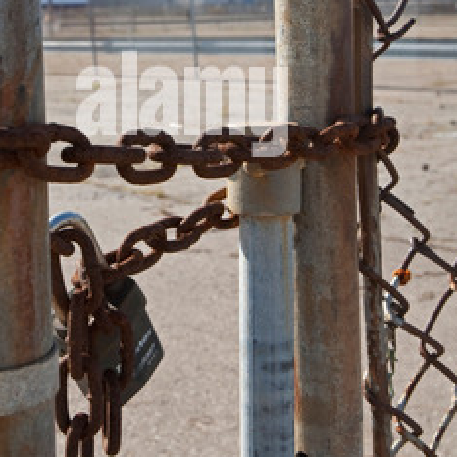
**how wide is the padlock located at (112, 332), more than 0.032 metres?**
yep

**The metal bracket located at (265, 191) — real length in m?**
Somewhere around 0.05 metres.

**Determine the length of the padlock located at (112, 332). Give it in m.**
I'd say 0.14 metres.

**How far is the padlock shackle from where the picture was taken in m?**
Somewhere near 1.08 metres.

